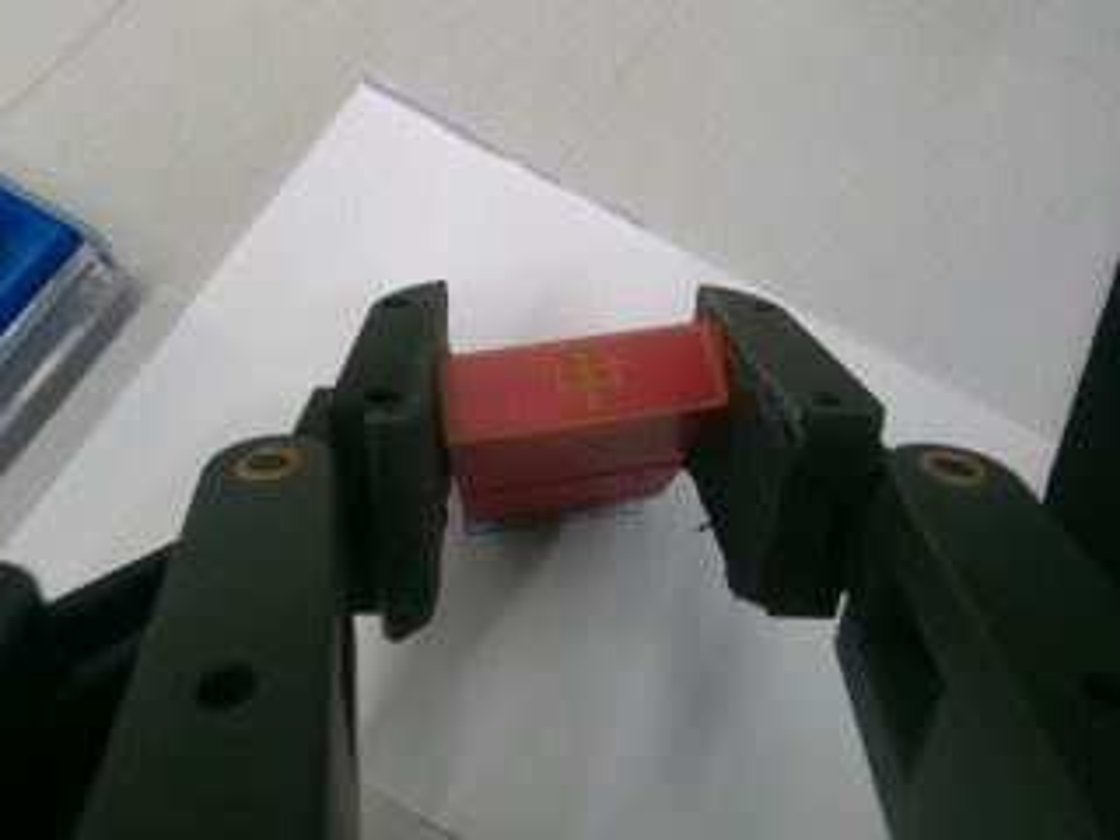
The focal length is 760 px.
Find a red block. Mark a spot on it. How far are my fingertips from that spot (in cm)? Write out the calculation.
Where the fingertips would meet: pixel (551, 387), depth ≈ 10.8 cm
Red block: pixel (575, 414), depth ≈ 7.7 cm
Ahead = object depth - fingertip depth = 7.7 - 10.8 = -3.1 cm
Right of the fingertips ≈ 0.1 cm
Down from the fingertips ≈ 0.4 cm
Total distance = √(ahead² + right² + down²) = √((-3.1)² + 0.1² + 0.4²) = 3.1 cm
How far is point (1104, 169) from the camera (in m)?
0.164
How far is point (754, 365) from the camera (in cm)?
8.0
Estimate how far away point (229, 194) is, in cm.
14.0
